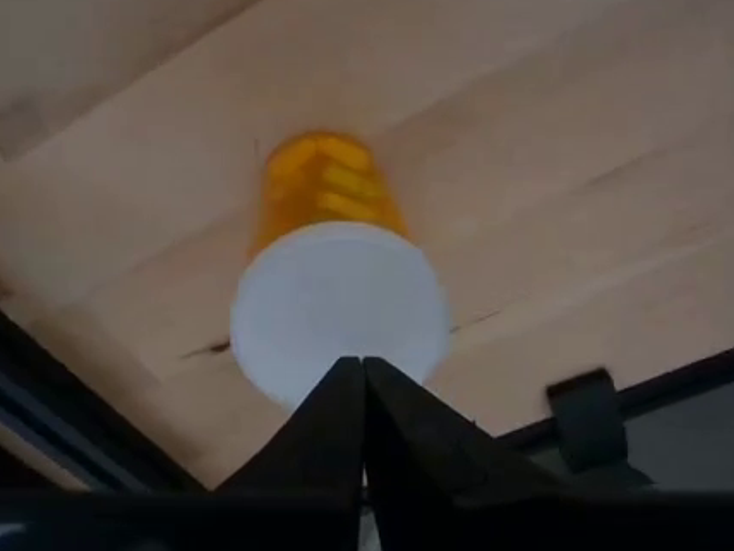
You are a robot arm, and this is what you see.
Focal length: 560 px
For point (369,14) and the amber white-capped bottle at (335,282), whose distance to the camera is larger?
Point (369,14).
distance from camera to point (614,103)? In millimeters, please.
167 mm.
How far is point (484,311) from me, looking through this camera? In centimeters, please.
20.6 cm.
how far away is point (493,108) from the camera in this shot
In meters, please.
0.163 m.
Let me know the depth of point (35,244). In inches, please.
6.6 in.
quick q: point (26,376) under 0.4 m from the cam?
Yes.
